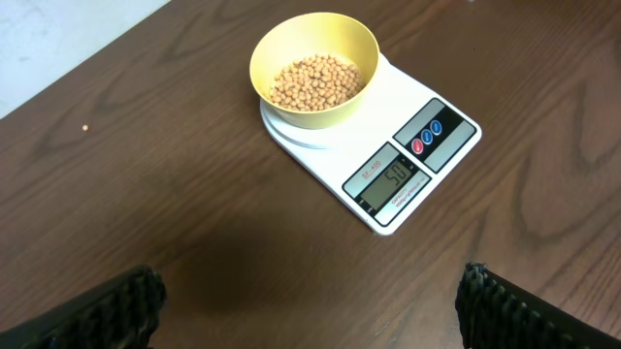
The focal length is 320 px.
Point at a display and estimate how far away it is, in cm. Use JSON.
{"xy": [395, 175], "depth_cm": 29.6}
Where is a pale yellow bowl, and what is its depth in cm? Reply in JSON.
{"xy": [315, 33], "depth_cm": 32.2}
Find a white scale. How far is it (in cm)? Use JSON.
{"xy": [380, 158], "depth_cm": 30.3}
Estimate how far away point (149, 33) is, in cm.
45.9
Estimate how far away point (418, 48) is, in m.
0.386
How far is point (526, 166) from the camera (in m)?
0.304
